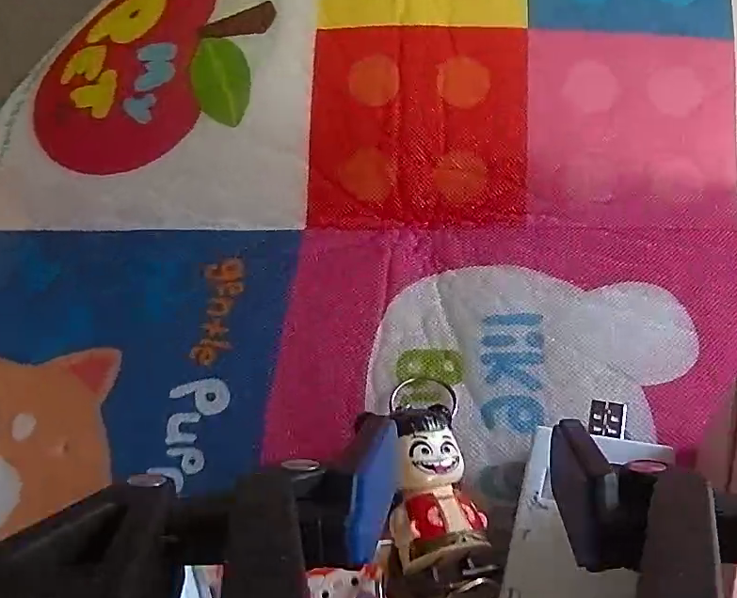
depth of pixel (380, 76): 12.2 inches
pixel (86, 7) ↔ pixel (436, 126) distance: 21.1 inches
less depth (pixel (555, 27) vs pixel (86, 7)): pixel (555, 27)
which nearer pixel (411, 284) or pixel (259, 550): pixel (259, 550)
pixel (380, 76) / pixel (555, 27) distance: 3.3 inches
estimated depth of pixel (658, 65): 11.4 inches
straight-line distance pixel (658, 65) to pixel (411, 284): 6.0 inches
